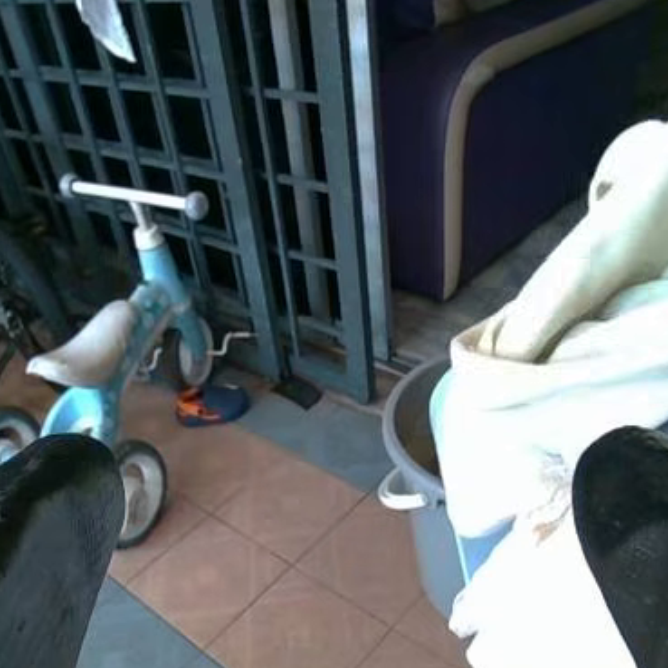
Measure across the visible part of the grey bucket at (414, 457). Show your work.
Actual size ≈ 29.6 cm
Edge pixels: (409, 374), (424, 588)
Apparent size = √((424 − 409)² + (588 − 374)²) = 215 px
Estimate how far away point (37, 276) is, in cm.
129.1
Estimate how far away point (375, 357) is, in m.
1.34
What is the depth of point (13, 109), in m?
1.54
